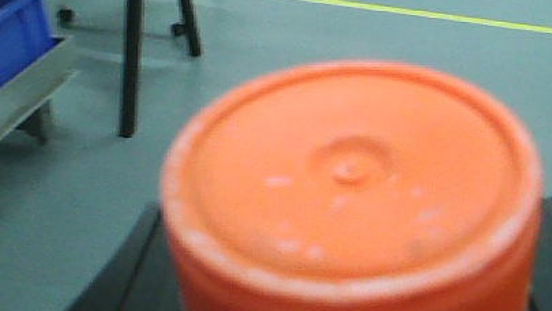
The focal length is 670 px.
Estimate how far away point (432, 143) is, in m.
0.082
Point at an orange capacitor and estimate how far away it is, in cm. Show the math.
Pixel: (350, 202)
Endpoints: (168, 235), (536, 235)
Span in the image = 536 - 168 = 368 px
True span: about 4.1 cm
Depth = focal length * true span / span in the image = 670 * 4.1 / 368 = 7.5 cm
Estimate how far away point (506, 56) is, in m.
2.626
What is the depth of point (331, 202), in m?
0.075
